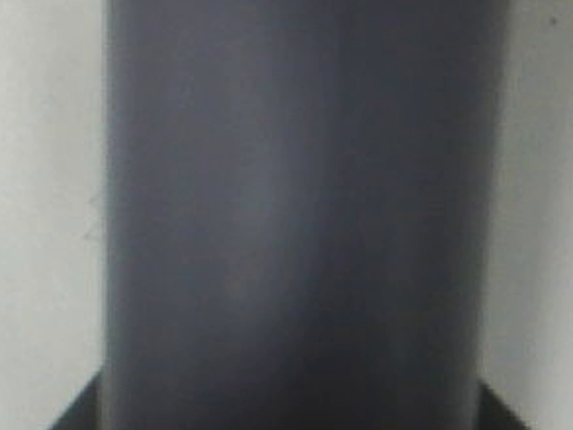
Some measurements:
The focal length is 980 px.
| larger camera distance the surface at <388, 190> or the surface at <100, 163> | The surface at <100, 163>. |
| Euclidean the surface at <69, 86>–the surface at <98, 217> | 0.9 in. |
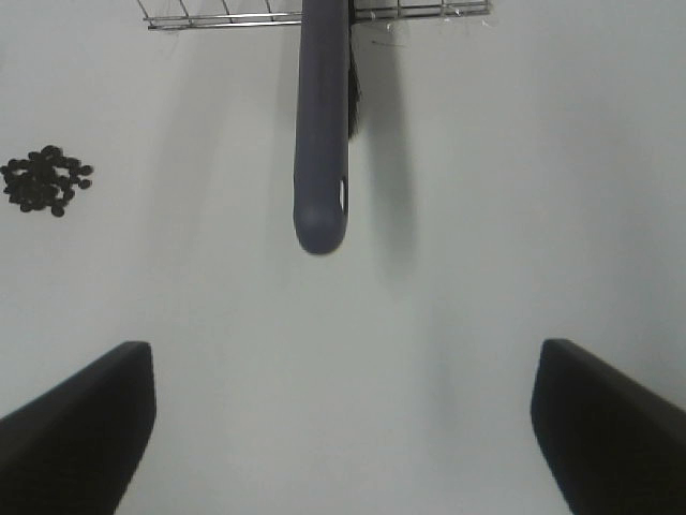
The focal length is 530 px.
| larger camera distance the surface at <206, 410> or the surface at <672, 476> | The surface at <206, 410>. |
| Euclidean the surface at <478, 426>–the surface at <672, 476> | 11.8 in. |
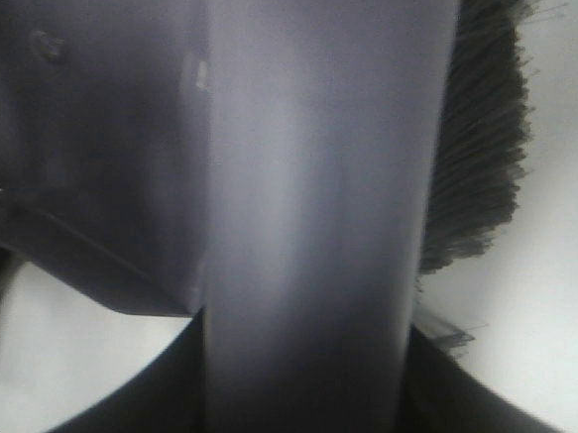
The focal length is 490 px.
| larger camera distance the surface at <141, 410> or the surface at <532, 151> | The surface at <532, 151>. |
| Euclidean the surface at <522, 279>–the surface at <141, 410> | 4.7 in. |
